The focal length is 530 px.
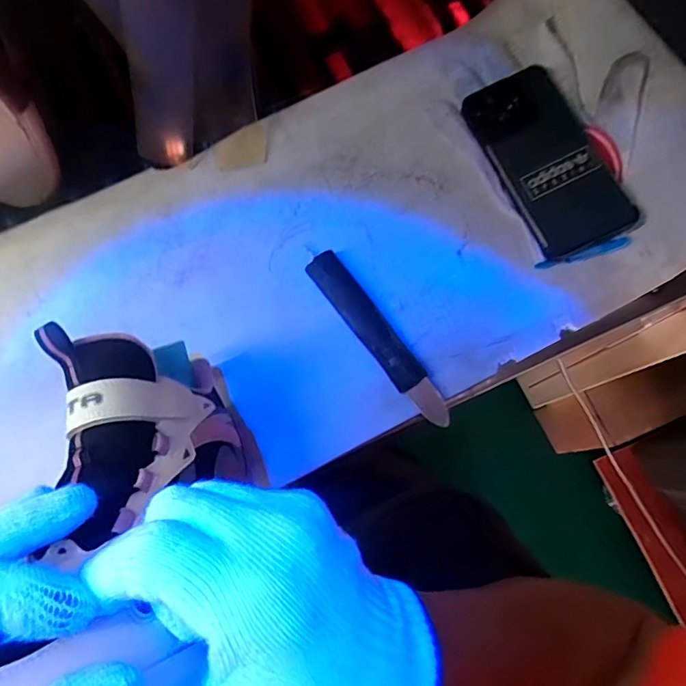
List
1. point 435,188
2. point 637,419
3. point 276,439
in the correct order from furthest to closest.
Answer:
1. point 637,419
2. point 435,188
3. point 276,439

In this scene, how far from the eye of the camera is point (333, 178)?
0.46 metres

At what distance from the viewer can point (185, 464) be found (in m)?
0.29

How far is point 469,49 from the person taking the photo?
475mm

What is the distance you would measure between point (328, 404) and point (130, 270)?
0.20 metres

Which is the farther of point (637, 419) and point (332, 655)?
point (637, 419)

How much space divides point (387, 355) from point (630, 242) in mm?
220

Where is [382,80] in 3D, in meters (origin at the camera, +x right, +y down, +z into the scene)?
(0.036, -0.239, 0.479)

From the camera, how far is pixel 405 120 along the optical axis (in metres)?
0.46

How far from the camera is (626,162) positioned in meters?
0.43

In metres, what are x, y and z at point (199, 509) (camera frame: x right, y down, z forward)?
(-0.057, 0.065, 0.207)

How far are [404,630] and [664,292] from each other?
366mm

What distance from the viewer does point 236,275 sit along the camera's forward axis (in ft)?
1.46

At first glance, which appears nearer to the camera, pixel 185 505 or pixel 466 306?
pixel 185 505

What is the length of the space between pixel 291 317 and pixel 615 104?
0.32 metres

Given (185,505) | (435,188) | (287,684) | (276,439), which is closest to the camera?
(287,684)

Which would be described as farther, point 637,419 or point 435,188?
point 637,419

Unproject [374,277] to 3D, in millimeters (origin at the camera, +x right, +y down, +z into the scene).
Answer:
(26, -55, 441)

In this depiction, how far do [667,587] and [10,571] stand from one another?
3.559 feet

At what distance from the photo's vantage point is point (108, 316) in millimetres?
444

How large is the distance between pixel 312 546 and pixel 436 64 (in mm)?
443

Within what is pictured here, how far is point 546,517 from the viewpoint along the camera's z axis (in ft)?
3.69

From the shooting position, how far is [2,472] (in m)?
0.41
